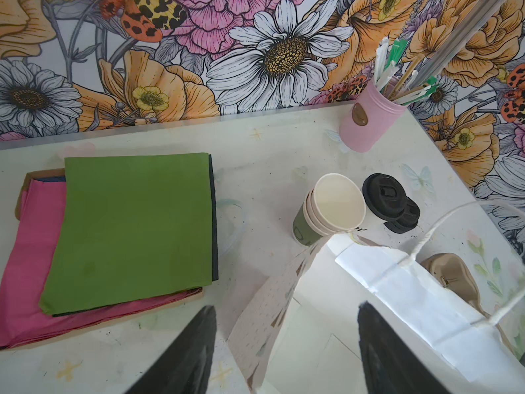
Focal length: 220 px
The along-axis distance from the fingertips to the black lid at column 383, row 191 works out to 11.7 in.
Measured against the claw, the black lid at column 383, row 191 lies right.
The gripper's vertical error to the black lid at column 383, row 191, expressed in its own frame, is 3.7 in down.
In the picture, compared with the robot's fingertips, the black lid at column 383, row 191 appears higher.
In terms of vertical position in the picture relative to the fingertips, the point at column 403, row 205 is further up.
